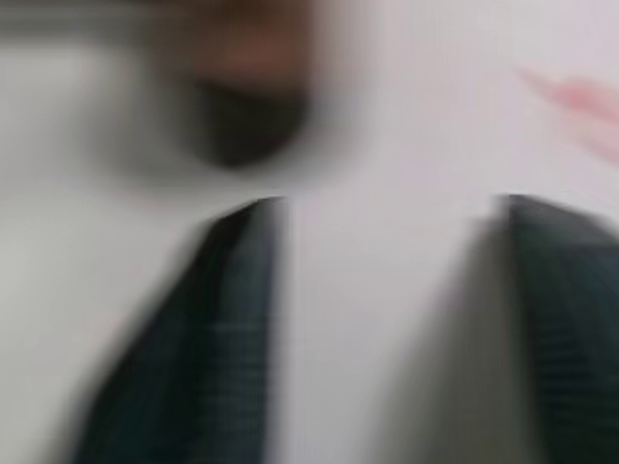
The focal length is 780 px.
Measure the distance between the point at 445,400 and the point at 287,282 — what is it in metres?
0.023

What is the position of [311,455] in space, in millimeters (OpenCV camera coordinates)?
(0, 24, 87)

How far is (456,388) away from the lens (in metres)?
0.089

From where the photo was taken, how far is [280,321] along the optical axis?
3.53 inches

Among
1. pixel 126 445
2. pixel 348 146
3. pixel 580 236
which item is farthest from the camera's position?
pixel 348 146

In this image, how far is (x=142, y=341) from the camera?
72 millimetres

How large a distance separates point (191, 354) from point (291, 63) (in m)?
0.039

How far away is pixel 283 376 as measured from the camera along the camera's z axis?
9.0 cm

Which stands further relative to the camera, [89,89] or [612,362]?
[89,89]

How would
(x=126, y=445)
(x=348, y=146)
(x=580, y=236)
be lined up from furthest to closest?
(x=348, y=146) → (x=580, y=236) → (x=126, y=445)

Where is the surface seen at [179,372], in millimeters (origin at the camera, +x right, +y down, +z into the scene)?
(-11, 12, 68)

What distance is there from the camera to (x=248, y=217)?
3.67 inches

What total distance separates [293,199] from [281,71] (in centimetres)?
1.7

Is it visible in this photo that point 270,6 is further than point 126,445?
Yes

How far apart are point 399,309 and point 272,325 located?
0.018 metres

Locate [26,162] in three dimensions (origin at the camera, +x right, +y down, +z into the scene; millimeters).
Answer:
(-38, -9, 104)

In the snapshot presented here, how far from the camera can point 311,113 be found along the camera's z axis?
3.86 inches

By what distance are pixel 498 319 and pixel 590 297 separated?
0.016m

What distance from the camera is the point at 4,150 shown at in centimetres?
10.5

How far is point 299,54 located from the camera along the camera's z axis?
93 millimetres

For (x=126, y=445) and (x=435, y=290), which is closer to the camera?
(x=126, y=445)

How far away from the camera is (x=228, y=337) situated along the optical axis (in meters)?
0.071
